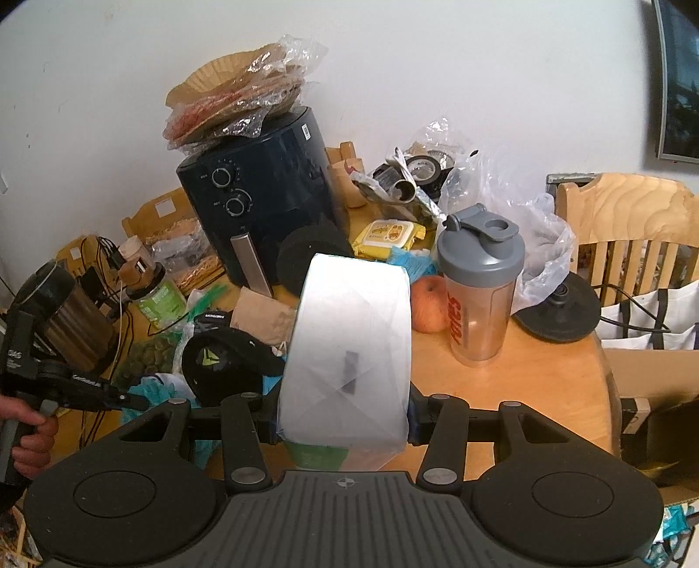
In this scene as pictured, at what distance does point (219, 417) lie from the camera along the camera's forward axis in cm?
9.2

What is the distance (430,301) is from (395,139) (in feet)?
1.731

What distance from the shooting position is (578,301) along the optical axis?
38.8 centimetres

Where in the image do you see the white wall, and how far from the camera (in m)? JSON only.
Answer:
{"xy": [437, 65], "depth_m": 0.603}

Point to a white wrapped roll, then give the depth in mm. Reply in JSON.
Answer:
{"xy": [349, 344], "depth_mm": 116}

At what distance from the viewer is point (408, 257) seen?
20.48 inches

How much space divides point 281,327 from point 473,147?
1.727ft

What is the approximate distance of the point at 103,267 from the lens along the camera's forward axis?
2.668 feet

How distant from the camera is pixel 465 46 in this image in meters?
0.556

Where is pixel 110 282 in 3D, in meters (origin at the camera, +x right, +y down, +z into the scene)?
(-0.707, -0.065, 0.807)

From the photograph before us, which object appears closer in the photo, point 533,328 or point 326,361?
point 326,361

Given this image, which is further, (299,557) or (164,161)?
(164,161)

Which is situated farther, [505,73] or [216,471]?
[505,73]

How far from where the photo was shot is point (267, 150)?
0.438m

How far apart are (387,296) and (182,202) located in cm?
96.9

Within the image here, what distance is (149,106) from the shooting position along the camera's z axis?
2.259ft

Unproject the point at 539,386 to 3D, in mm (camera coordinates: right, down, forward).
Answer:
(240, 102, 344)

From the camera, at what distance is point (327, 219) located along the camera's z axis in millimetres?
563

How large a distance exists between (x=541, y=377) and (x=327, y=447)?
0.358m
